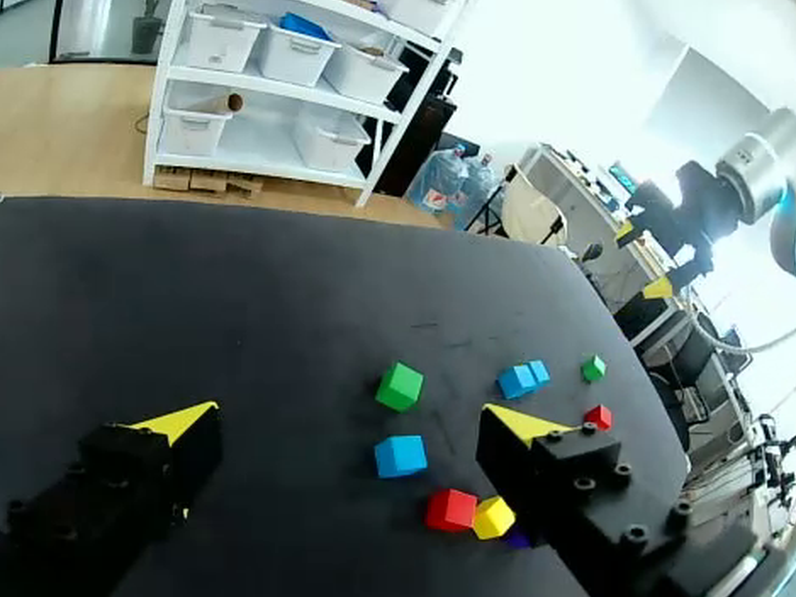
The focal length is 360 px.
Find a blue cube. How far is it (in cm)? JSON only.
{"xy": [403, 457], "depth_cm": 25.7}
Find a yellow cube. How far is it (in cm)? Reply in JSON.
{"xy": [493, 521], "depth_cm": 23.8}
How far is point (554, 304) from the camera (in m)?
0.605
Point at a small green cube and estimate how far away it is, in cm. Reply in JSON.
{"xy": [403, 382], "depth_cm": 30.9}
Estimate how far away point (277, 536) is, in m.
0.202
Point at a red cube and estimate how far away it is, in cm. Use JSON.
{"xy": [452, 509], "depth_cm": 23.6}
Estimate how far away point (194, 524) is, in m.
0.184
